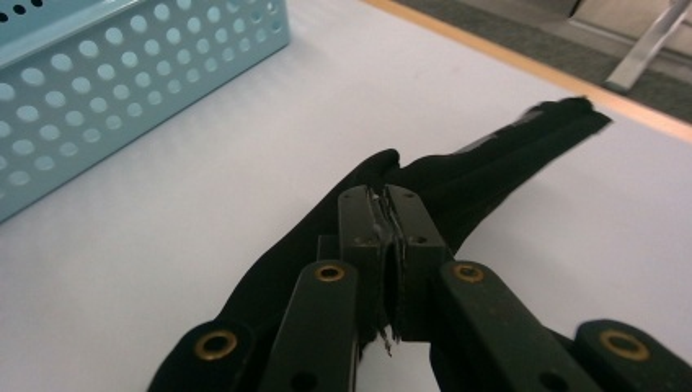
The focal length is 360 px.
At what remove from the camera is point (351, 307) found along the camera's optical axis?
62 mm

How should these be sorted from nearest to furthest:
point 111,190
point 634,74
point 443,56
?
point 111,190, point 443,56, point 634,74

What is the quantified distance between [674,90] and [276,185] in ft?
4.26

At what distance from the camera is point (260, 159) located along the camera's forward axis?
0.23 meters

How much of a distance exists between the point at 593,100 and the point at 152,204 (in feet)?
0.99

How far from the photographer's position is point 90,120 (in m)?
0.21

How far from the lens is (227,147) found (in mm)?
237

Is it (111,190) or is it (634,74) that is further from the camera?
(634,74)

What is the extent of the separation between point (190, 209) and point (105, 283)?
59 mm

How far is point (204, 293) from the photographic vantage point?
0.19 m

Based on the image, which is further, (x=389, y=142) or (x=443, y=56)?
(x=443, y=56)

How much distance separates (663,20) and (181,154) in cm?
154.2

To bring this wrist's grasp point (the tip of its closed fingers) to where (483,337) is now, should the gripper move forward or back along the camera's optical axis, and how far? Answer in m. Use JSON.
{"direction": "back", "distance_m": 0.057}

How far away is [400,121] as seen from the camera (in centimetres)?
24.2

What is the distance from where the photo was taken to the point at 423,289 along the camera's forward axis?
0.08m

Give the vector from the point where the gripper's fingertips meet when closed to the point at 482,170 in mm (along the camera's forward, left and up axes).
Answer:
(49, -54, 20)

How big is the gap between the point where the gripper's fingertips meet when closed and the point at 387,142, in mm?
130

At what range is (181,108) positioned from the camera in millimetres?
252

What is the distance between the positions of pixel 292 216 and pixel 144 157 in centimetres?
11.3

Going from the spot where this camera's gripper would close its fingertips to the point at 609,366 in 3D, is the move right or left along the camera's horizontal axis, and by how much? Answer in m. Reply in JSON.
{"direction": "right", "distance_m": 0.030}

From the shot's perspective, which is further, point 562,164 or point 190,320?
point 562,164

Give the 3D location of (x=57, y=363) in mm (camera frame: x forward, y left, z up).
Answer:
(174, 142, -83)

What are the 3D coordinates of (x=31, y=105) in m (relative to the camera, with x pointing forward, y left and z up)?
(0.187, 0.166, 0.049)

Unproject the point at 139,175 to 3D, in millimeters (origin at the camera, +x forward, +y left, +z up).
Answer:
(229, 133, 14)

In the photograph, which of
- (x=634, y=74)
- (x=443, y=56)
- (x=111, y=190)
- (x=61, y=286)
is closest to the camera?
(x=61, y=286)

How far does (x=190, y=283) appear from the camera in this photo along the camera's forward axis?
192 mm

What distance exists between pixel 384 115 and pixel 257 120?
0.09 meters
